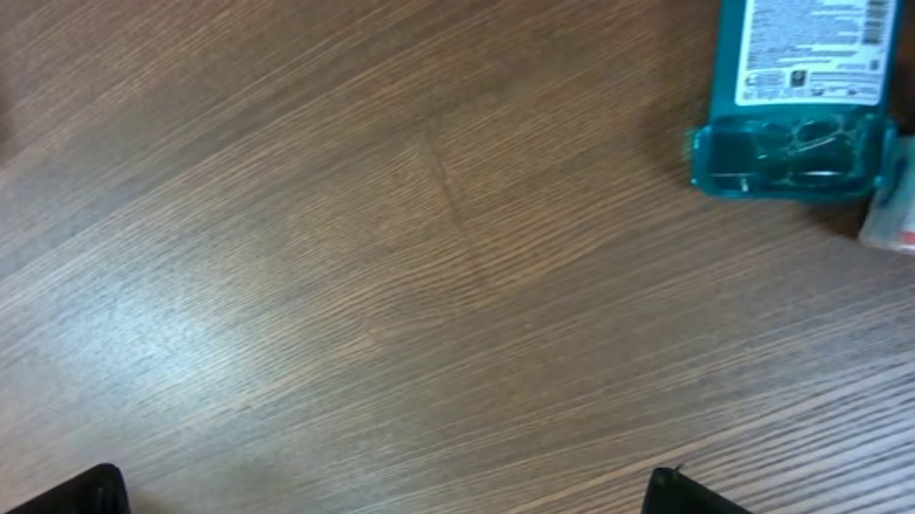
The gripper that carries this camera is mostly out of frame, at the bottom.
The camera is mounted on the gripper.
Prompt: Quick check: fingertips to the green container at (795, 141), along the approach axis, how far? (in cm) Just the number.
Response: 17.3

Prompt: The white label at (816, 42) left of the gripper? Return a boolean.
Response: false

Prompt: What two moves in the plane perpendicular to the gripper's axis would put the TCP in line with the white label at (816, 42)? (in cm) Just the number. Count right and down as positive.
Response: 18.7, -7.6

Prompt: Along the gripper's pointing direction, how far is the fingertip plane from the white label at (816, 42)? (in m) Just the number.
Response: 0.186

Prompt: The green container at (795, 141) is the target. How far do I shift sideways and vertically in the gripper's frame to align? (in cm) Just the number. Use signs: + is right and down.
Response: 18.1, -3.6

